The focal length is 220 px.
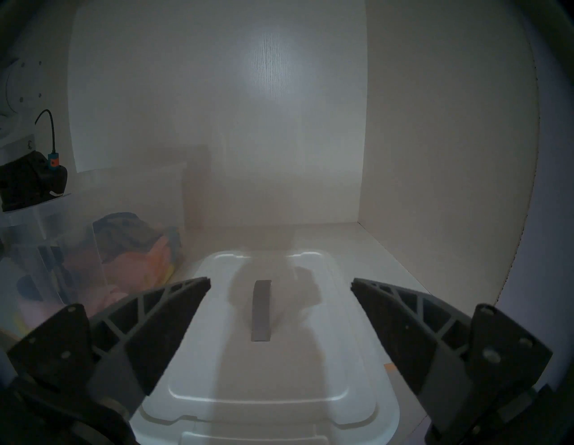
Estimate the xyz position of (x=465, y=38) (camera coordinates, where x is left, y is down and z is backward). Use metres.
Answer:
(-0.267, -0.267, -0.230)

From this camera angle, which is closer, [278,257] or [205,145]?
[278,257]

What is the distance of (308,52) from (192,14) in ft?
1.18

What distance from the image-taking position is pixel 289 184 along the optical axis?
2.285 ft

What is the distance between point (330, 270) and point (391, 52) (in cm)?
52.7

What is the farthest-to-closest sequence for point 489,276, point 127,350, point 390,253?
point 390,253, point 489,276, point 127,350

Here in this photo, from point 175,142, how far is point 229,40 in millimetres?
336

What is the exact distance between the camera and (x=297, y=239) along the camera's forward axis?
0.62m

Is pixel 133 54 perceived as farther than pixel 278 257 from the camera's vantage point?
Yes

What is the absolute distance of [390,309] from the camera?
0.08m

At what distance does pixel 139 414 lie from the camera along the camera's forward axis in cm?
17.6

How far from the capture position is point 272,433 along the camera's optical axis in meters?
0.17

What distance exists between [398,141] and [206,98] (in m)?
0.53

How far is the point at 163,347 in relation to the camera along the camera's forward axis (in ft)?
0.23

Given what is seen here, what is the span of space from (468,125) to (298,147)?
1.500ft

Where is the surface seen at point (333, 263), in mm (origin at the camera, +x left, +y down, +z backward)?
(-109, 96, -470)

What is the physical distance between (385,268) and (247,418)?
391 mm

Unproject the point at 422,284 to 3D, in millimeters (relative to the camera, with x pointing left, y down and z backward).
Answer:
(-275, 129, -403)

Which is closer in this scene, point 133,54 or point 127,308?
point 127,308

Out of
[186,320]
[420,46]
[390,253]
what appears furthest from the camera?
[390,253]

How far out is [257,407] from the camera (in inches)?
7.87

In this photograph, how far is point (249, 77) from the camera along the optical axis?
0.59 metres

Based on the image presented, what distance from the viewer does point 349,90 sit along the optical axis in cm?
61.1
